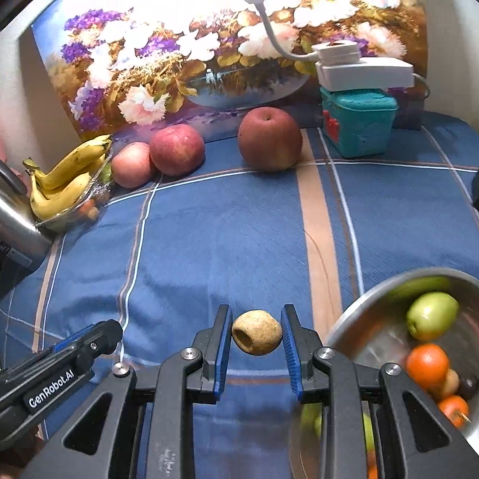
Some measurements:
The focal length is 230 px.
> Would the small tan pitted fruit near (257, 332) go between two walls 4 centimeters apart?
yes
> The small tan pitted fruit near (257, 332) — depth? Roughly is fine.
10 centimeters
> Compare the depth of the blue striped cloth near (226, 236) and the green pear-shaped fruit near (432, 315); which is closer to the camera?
the green pear-shaped fruit
